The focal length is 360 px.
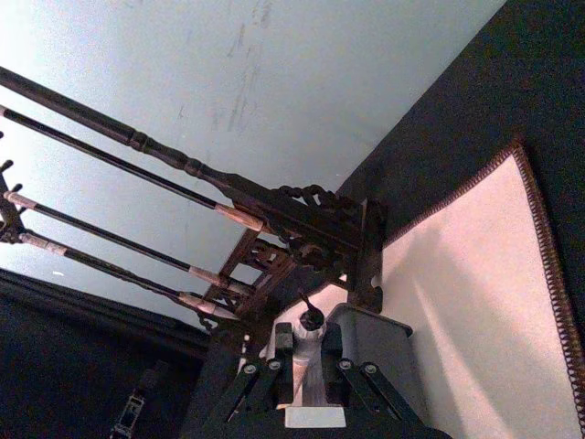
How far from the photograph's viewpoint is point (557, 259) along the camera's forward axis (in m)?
0.149

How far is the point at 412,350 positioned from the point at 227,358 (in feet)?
1.816

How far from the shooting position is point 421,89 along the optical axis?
34.6cm

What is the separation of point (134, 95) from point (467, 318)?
1.381ft

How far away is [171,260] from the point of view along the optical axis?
36.3 centimetres

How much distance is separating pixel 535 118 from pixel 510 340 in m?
0.123

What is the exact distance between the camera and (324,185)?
486mm

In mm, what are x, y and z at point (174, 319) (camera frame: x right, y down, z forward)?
(-354, 305, 1094)

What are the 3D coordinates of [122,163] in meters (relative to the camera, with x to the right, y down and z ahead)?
(-0.121, -0.041, 0.256)

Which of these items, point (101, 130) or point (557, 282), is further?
point (101, 130)

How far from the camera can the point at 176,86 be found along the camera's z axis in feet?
1.335

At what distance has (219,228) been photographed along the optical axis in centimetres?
62.8

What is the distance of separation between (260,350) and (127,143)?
32.5 cm

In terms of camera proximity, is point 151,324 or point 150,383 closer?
point 150,383

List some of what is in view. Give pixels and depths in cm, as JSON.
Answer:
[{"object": "pale handle", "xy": [308, 361], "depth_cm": 16.2}]

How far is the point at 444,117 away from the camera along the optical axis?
290mm

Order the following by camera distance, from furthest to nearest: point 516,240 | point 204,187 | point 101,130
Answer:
1. point 204,187
2. point 101,130
3. point 516,240

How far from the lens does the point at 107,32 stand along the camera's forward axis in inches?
14.55
